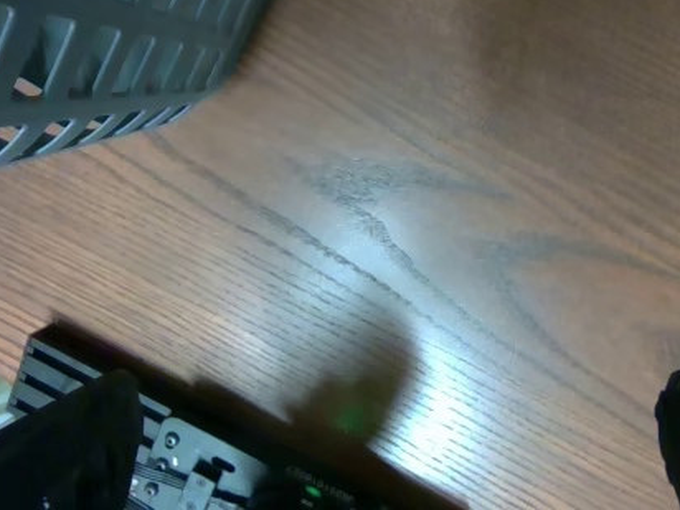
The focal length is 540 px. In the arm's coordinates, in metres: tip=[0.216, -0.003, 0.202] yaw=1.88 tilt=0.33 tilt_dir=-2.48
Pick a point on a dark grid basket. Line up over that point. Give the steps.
Dark grid basket: pixel (56, 25)
Going straight down, the gripper lands at: (435, 216)
Gap right in the picture ≈ -0.105 m
Gap up in the picture ≈ 0.078 m
Picture right, in the arm's axes = (cos(yaw), sin(yaw)) = (cos(1.88), sin(1.88)) = (-0.304, 0.953)
Picture up, in the arm's axes = (-sin(yaw), cos(yaw)) = (-0.953, -0.304)
Move = gap right * picture right + gap up * picture up = -0.105 * (-0.304, 0.953) + 0.078 * (-0.953, -0.304) = (-0.042, -0.124) m
Target = tip + move = (0.216, -0.003) + (-0.042, -0.124) = (0.174, -0.127) m
Distance to move = sqrt((-0.042)^2 + (-0.124)^2) = 0.131 m
Lined up to begin with (within 0.02 m)? 0.131 >= 0.02, so no
